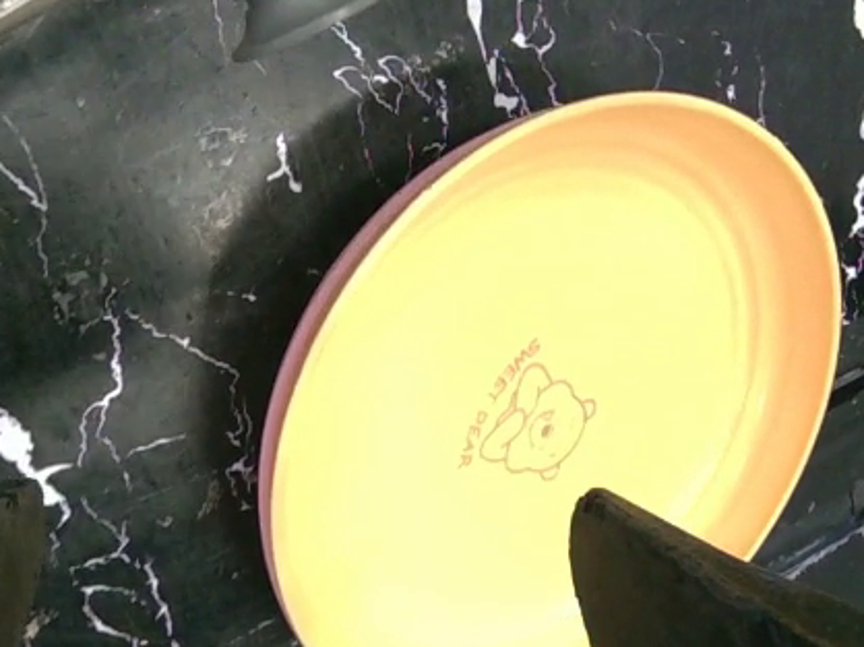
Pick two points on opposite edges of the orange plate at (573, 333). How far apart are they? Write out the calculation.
True size ≈ 19.1 cm
Edge pixels: (296, 628), (801, 172)
Size in pixels = √((801 - 296)² + (628 - 172)²) = 680 px
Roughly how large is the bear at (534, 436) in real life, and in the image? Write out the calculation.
True size ≈ 3.2 cm
Edge pixels: (514, 473), (564, 382)
Size in pixels = √((564 - 514)² + (473 - 382)²) = 104 px
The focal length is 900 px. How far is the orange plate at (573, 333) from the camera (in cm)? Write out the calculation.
Depth = focal length · true size / size in pixels = 900 · 19.1 / 680 = 25.3 cm
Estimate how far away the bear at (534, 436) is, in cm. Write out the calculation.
Depth = focal length · true size / size in pixels = 900 · 3.2 / 104 = 27.7 cm
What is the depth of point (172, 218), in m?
0.230
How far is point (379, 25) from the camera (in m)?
0.234
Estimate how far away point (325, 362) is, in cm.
23.1
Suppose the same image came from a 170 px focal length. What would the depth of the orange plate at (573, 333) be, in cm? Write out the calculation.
Depth = focal length · true size / size in pixels = 170 · 19.1 / 680 = 4.8 cm
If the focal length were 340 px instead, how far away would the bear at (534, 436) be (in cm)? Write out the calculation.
Depth = focal length · true size / size in pixels = 340 · 3.2 / 104 = 10.5 cm
